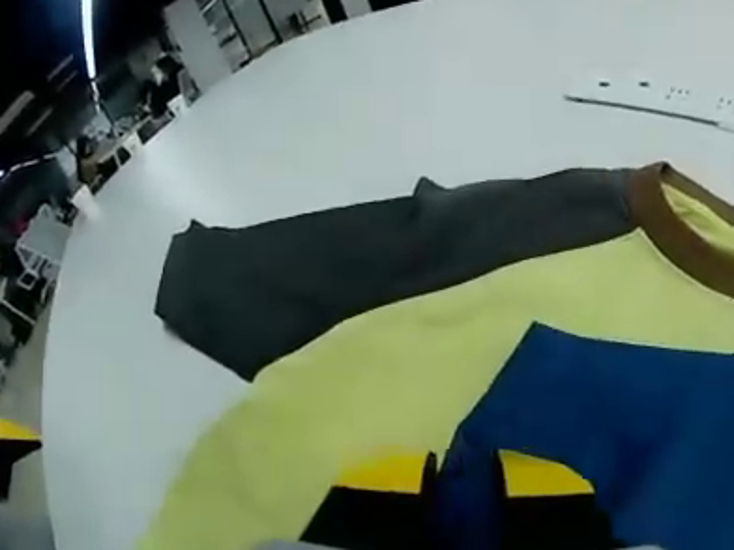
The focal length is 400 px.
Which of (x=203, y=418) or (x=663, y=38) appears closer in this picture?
(x=203, y=418)

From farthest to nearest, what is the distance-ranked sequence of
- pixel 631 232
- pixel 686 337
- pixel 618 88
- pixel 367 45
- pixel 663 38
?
pixel 367 45 → pixel 663 38 → pixel 618 88 → pixel 631 232 → pixel 686 337

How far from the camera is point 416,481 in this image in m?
0.087

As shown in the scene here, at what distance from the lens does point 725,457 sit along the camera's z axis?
76 millimetres

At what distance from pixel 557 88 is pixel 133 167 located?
3.900 feet

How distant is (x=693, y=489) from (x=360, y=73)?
1.948 ft

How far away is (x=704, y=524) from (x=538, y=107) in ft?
0.965

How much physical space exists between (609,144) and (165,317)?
0.344 m

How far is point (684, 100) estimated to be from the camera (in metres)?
0.200

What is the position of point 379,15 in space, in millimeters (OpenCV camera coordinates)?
(-4, -731, 947)

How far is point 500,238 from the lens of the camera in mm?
185

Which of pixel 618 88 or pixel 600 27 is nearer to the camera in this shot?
pixel 618 88

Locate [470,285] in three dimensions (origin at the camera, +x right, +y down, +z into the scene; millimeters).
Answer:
(47, 5, 176)

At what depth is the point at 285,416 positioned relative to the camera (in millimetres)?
173

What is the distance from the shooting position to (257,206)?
351 millimetres

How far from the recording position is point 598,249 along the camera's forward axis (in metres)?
0.156

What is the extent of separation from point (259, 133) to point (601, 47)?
0.456 metres

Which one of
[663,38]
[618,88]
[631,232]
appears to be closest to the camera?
[631,232]

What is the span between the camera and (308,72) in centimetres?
72.4

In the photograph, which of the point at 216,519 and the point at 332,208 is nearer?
the point at 216,519

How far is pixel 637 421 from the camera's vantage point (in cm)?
10.2

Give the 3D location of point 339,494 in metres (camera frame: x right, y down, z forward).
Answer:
(-0.009, 0.051, 0.082)

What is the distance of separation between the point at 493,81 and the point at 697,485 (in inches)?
14.27
